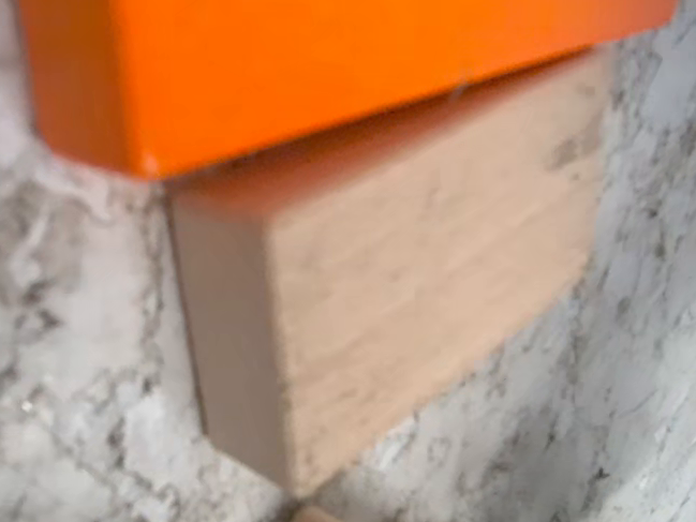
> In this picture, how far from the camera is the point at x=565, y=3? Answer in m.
0.091 m
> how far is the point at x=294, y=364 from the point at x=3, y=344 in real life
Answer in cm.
2.6 cm
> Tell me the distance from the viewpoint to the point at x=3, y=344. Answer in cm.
5.8 cm
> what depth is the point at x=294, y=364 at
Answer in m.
0.067 m
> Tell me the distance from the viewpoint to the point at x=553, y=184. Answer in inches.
3.8 in
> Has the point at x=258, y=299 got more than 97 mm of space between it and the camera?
no
